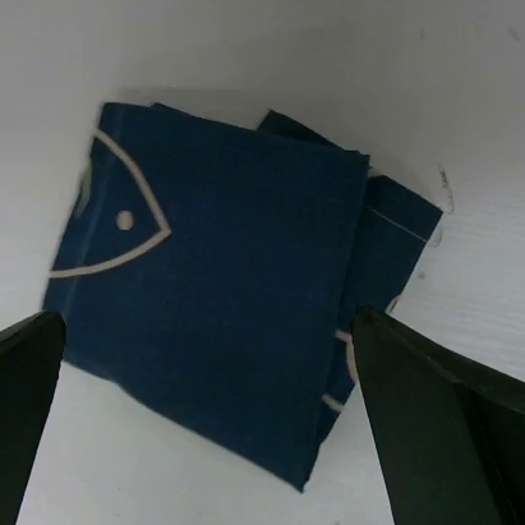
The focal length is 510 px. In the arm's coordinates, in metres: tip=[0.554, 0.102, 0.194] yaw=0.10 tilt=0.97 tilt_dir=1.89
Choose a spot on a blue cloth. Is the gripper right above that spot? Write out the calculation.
Blue cloth: pixel (198, 279)
Where the gripper would land: (289, 304)
Gap right in the picture ~ -0.053 m
Gap up in the picture ~ 0.014 m
Picture right, in the arm's axes = (cos(yaw), sin(yaw)) = (cos(0.10), sin(0.10)) = (0.995, 0.100)
Picture up, in the arm's axes = (-sin(yaw), cos(yaw)) = (-0.100, 0.995)
Move = gap right * picture right + gap up * picture up = -0.053 * (0.995, 0.100) + 0.014 * (-0.100, 0.995) = (-0.054, 0.009) m
New position = tip + move = (0.554, 0.102) + (-0.054, 0.009) = (0.500, 0.111) m
Length of the move = sqrt((-0.054)**2 + 0.009**2) = 0.055 m
Lined up (within 0.02 m)? 0.055 >= 0.02, so no
